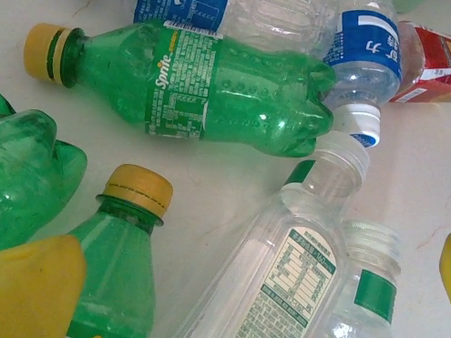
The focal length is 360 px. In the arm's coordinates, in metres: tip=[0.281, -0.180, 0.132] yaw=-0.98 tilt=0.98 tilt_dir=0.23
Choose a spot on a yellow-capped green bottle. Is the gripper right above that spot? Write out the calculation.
Yellow-capped green bottle: at (123, 257)
Where the gripper would land: (160, 271)
Gap right in the picture ≈ -0.024 m
Gap up in the picture ≈ 0.003 m
Picture right, in the arm's axes = (cos(yaw), sin(yaw)) = (cos(-0.98), sin(-0.98)) = (0.557, -0.830)
Picture up, in the arm's axes = (-sin(yaw), cos(yaw)) = (0.830, 0.557)
Move = gap right * picture right + gap up * picture up = -0.024 * (0.557, -0.830) + 0.003 * (0.830, 0.557) = (-0.011, 0.022) m
New position = tip + move = (0.281, -0.180) + (-0.011, 0.022) = (0.270, -0.158) m
Distance to move = sqrt((-0.011)^2 + 0.022^2) = 0.025 m
Lined up (within 0.02 m)? 0.025 >= 0.02, so no
